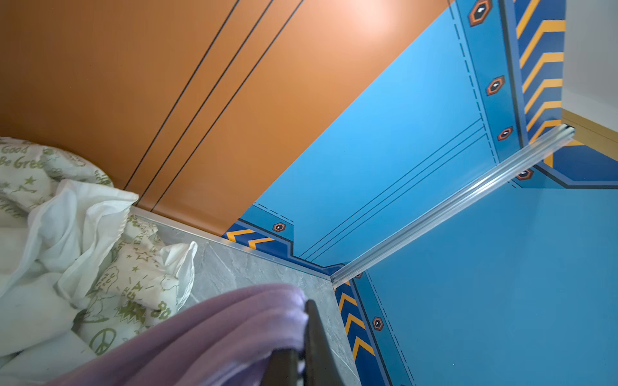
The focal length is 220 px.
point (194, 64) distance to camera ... 38.0 cm
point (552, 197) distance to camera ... 64.7 cm
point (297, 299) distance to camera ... 8.8 cm
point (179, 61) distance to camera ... 37.4 cm
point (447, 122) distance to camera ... 57.6 cm
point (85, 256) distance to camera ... 30.7 cm
